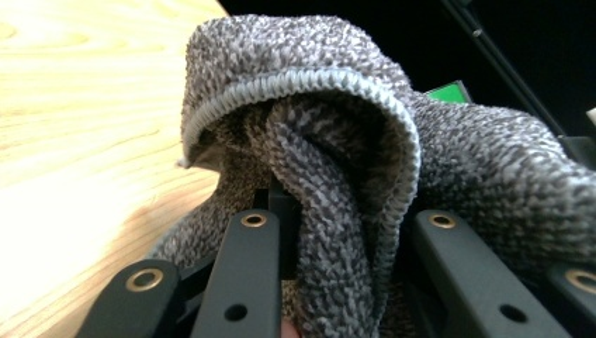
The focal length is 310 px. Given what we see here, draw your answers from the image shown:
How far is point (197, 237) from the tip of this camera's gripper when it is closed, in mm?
54

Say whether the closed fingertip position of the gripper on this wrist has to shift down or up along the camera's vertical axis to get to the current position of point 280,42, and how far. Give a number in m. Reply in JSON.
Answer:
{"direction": "up", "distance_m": 0.034}

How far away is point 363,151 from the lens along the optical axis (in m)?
0.085

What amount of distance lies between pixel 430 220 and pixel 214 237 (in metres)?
0.075

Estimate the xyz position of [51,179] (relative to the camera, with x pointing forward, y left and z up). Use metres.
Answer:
(0.160, 0.130, -0.006)

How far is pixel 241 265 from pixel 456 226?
50 millimetres

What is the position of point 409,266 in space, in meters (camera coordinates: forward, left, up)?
(0.080, -0.030, -0.026)

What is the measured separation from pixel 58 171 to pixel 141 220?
0.166 feet

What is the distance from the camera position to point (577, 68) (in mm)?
1006

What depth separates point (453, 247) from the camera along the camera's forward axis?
6.5cm

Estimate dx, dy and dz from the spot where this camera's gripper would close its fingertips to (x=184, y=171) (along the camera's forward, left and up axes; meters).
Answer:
(0.125, 0.097, 0.000)

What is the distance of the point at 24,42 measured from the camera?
19.7 cm

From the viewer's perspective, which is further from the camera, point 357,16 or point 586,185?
point 357,16

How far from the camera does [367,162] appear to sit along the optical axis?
0.087 meters

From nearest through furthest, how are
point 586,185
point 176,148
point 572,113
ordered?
point 586,185 → point 176,148 → point 572,113

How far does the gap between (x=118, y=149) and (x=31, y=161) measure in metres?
0.049

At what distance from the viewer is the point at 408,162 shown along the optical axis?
0.247 feet

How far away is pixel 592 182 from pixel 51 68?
0.271m

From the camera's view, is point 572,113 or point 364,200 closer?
point 364,200

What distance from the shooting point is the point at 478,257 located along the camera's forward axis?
6.1 centimetres

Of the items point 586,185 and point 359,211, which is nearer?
point 586,185

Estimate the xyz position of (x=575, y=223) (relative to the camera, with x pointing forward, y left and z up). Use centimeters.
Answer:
(6.0, -5.5, -1.1)

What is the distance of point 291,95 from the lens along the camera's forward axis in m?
0.077

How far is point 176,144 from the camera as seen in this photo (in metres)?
0.248

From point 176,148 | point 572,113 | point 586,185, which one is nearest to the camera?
point 586,185

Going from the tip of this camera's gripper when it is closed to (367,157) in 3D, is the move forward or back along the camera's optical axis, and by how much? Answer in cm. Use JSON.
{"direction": "back", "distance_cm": 2.5}
